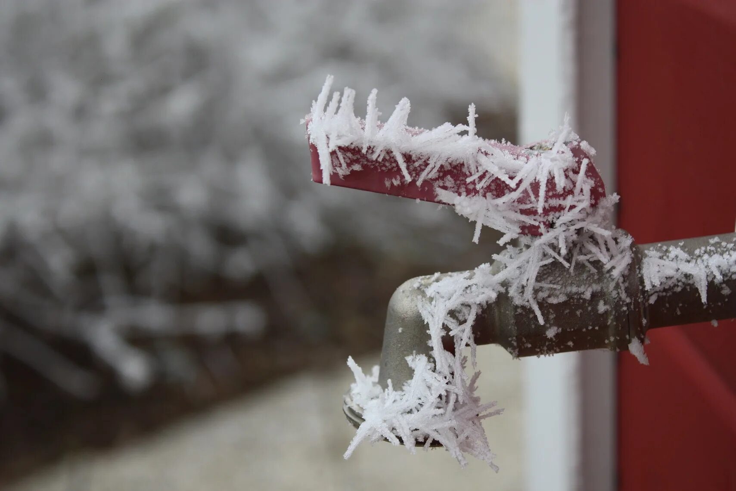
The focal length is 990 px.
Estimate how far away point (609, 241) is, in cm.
31.8
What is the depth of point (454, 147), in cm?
30.1
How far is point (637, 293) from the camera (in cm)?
31.2
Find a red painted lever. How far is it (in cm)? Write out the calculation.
Location: (457, 177)
Opposite edges: (313, 166), (605, 191)
Size in pixels = √((605 − 313)² + (191 − 166)²) = 293 px
Physical size ≈ 9.0 cm
Depth = focal length × physical size ÷ size in pixels = 990 × 9.0 ÷ 293 = 30.4 cm
